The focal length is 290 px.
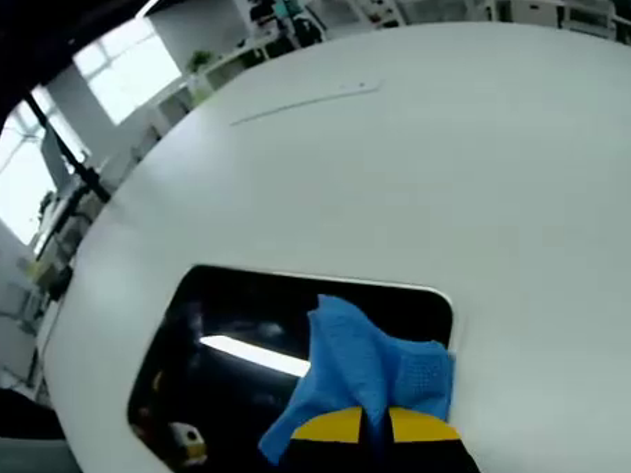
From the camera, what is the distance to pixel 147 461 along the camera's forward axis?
14.6 cm

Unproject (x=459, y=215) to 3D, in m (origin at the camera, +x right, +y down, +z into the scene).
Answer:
(0.094, -0.016, 0.176)

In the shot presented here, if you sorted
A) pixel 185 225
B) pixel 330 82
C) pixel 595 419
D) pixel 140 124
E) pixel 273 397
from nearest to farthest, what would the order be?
pixel 595 419 → pixel 273 397 → pixel 185 225 → pixel 330 82 → pixel 140 124

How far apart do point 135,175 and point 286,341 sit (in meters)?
0.760

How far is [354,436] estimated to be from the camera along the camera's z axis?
0.245 ft

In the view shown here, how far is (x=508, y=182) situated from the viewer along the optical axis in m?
0.178

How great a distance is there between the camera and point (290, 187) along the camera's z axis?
27.5 cm

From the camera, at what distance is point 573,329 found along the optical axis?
0.099 m

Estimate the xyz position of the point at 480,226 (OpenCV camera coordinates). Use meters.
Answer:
(0.103, -0.009, 0.164)

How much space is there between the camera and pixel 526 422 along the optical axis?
0.277 feet

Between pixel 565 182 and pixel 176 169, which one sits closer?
pixel 565 182

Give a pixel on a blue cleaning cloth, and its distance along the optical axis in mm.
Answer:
[366,369], 108 mm

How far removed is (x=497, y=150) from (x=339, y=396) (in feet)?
0.729

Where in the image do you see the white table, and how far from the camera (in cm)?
[567,189], 15.2 cm

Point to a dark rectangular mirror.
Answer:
[248, 341]

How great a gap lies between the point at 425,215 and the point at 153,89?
585.0cm

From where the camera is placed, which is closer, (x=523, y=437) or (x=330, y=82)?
(x=523, y=437)

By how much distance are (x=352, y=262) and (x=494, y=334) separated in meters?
0.097

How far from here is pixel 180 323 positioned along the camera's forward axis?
0.694 feet

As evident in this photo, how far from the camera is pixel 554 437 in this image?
7.3cm
